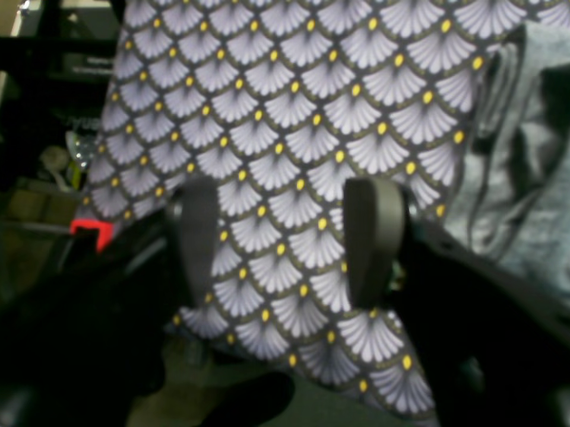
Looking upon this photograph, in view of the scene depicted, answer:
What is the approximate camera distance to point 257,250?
19.3 cm

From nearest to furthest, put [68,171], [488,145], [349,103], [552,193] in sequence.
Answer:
1. [552,193]
2. [488,145]
3. [349,103]
4. [68,171]

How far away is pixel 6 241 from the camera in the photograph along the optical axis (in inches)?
49.91

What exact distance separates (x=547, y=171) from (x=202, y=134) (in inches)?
7.27

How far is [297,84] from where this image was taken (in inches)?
7.82

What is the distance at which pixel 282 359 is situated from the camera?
0.586 ft

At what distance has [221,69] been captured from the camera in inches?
8.53

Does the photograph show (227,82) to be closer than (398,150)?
No

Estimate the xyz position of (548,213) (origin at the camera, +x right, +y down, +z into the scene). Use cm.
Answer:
(10.2, 0.0, 12.4)

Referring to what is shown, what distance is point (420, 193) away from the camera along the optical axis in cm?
17.0

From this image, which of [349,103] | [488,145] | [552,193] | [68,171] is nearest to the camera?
[552,193]

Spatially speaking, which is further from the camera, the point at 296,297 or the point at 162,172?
the point at 162,172

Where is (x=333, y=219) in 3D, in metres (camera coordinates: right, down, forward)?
(0.027, 0.004, 0.181)

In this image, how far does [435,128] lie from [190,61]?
0.17m

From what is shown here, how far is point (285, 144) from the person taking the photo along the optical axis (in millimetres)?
196

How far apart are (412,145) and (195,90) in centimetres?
14.6

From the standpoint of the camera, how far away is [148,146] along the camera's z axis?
0.23 meters

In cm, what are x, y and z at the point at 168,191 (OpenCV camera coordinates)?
(-7.8, -1.5, 21.6)

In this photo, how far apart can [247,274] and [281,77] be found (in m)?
0.12

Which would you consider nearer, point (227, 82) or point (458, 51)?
point (458, 51)

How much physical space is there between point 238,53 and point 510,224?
0.18 metres

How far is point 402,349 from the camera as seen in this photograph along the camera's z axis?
6.38 inches

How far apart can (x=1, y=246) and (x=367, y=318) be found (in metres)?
1.58
